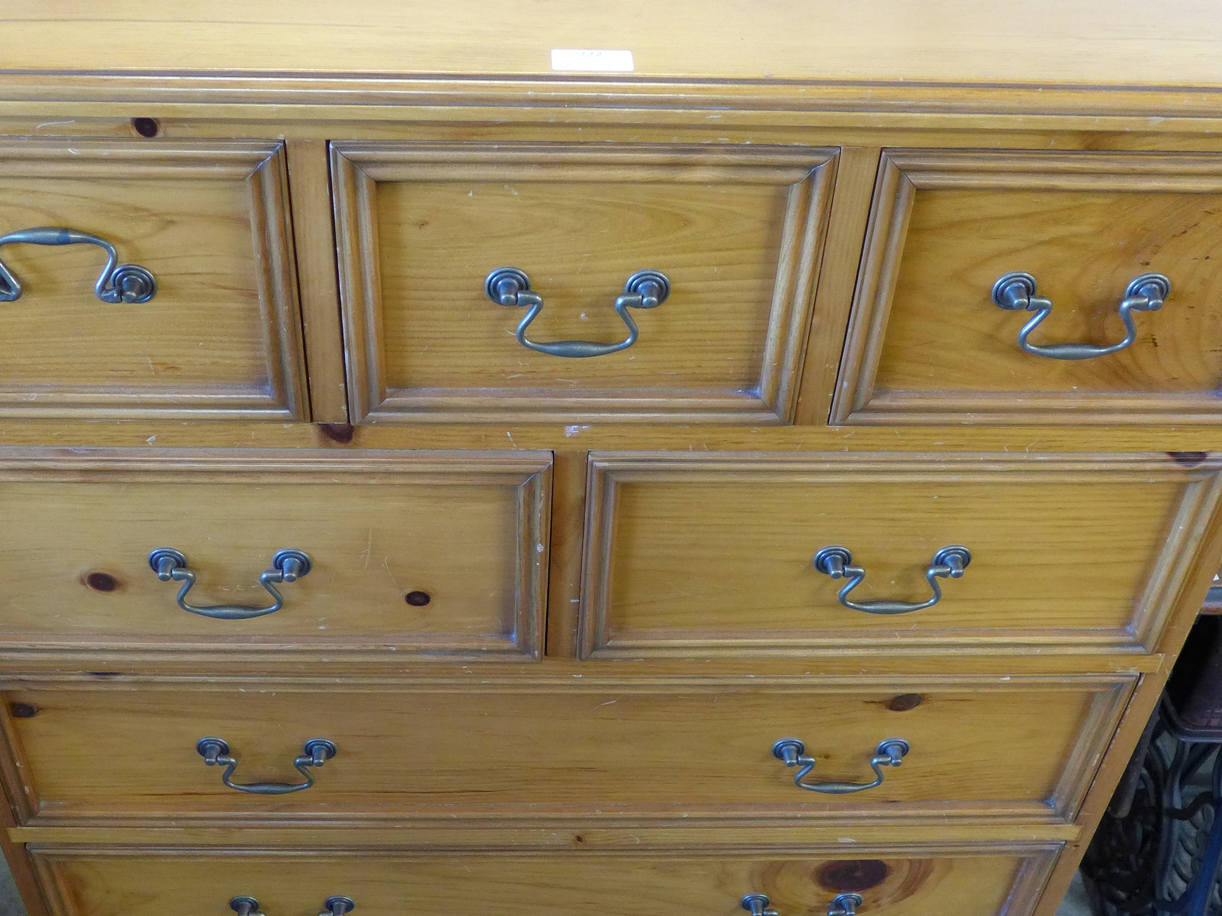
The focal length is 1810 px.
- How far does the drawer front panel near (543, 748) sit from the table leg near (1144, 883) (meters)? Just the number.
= 0.792
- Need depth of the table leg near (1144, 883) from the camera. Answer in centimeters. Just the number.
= 184.5
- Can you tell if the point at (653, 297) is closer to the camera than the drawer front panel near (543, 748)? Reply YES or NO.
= YES.
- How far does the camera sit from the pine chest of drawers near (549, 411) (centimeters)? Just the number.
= 117.0
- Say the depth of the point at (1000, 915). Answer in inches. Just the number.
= 60.6
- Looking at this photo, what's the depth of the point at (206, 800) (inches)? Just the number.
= 55.8
